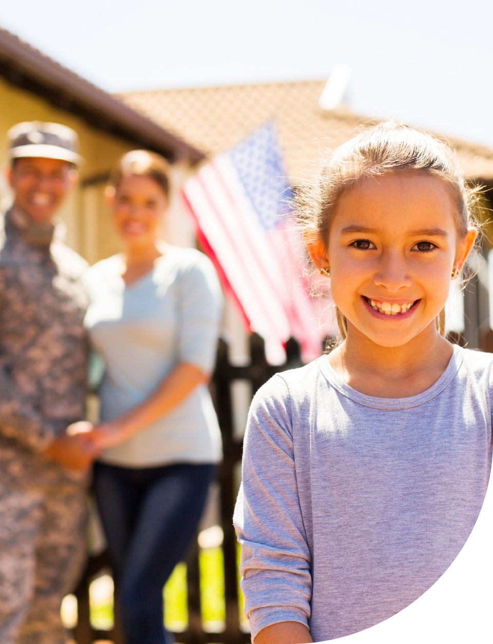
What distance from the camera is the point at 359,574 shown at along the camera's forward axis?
112 cm

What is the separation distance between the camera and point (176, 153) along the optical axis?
758 cm

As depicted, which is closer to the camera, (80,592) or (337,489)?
(337,489)

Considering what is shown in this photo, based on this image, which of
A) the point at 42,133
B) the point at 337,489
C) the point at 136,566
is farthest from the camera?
the point at 42,133

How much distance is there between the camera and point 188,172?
8.15m

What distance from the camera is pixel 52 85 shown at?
578cm

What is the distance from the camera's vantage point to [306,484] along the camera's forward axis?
3.93 ft

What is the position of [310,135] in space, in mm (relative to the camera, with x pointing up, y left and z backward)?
(2844, -975, -9891)

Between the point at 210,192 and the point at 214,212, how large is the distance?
0.42 feet

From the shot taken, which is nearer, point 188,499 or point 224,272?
point 188,499

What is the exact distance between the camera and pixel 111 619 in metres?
4.21

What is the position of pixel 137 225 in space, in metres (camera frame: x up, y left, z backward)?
(0.44, 0.50, -2.94)

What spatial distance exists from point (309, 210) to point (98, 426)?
5.39ft

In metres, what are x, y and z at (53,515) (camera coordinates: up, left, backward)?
(-0.85, 0.85, -2.83)

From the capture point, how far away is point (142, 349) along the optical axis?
9.12ft

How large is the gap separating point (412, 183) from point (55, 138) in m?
2.24

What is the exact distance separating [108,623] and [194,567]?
761 millimetres

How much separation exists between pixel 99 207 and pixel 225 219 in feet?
13.1

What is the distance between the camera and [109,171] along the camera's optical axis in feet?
24.8

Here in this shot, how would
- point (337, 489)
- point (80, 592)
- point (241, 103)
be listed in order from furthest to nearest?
1. point (241, 103)
2. point (80, 592)
3. point (337, 489)

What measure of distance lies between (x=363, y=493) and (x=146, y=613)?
5.43 feet

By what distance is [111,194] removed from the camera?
3119 millimetres

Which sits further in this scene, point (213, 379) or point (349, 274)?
point (213, 379)
